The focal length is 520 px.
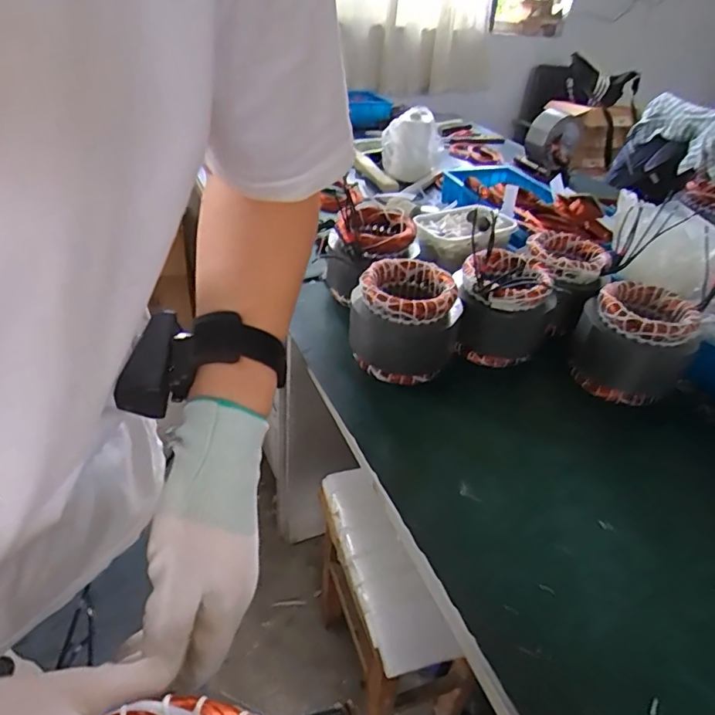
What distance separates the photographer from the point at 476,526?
56.9cm

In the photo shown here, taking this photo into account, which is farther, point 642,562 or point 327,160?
point 642,562

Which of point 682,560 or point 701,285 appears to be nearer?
point 682,560

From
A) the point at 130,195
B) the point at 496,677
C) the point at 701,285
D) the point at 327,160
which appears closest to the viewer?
the point at 130,195

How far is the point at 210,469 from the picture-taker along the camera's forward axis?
0.952 feet

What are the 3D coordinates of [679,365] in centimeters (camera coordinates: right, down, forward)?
(45.4, 1.1, 73.3)

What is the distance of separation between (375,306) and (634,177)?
1.927 metres

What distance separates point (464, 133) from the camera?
206.9 cm

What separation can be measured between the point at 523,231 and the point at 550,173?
668mm

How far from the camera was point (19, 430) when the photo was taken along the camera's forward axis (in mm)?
219

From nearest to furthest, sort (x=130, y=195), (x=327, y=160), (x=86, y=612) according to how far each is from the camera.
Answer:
(x=130, y=195) < (x=327, y=160) < (x=86, y=612)

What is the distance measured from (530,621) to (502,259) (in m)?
0.518

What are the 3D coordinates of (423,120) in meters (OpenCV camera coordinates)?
(0.181, -0.653, 1.431)

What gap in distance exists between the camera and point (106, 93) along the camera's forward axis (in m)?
0.176

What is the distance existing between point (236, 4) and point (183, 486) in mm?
228

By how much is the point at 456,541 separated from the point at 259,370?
340 mm

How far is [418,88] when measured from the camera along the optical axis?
8.634 feet

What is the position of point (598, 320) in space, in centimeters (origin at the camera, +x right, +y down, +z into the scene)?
(33.5, -5.2, 72.4)

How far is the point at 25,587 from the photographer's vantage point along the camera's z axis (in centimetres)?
32.1

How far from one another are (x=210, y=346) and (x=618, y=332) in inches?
23.00

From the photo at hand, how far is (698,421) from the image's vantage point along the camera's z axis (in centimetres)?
70.8

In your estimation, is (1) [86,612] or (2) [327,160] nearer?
(2) [327,160]

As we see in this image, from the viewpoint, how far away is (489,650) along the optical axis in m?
0.468
